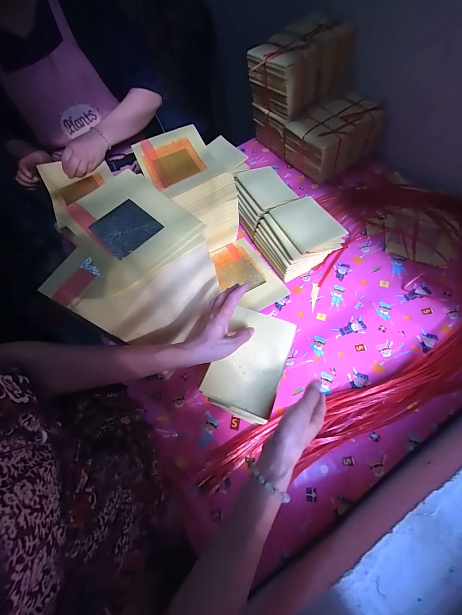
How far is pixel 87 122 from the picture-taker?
73.8cm

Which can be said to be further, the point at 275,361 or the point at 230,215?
the point at 230,215

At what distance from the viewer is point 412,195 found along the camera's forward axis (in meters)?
0.717

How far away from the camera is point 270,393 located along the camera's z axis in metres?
0.420

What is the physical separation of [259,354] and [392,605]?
13.17 inches

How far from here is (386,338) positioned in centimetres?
58.9

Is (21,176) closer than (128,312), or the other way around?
(128,312)

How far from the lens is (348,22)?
0.672 metres

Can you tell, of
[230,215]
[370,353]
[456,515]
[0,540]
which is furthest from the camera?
[230,215]

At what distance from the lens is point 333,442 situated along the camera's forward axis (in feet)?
1.638

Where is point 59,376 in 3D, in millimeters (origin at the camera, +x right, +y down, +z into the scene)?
(-210, 84, 325)

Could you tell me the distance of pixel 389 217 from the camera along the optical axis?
713 millimetres

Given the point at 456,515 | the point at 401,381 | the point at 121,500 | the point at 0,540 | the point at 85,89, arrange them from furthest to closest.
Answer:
1. the point at 85,89
2. the point at 401,381
3. the point at 456,515
4. the point at 121,500
5. the point at 0,540

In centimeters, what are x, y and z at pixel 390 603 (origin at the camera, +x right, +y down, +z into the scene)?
(18.7, 34.9, 31.4)

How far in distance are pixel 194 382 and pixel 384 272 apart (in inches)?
20.92

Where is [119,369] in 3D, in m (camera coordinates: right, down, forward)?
(-0.149, 0.084, 0.358)

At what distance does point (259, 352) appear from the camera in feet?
1.468

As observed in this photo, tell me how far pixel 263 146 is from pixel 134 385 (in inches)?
34.06

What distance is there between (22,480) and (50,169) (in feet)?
2.457

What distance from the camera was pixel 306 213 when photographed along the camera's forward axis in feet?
2.126

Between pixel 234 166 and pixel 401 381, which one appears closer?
pixel 401 381

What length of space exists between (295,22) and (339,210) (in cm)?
47.6

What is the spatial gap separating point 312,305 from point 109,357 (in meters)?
0.469
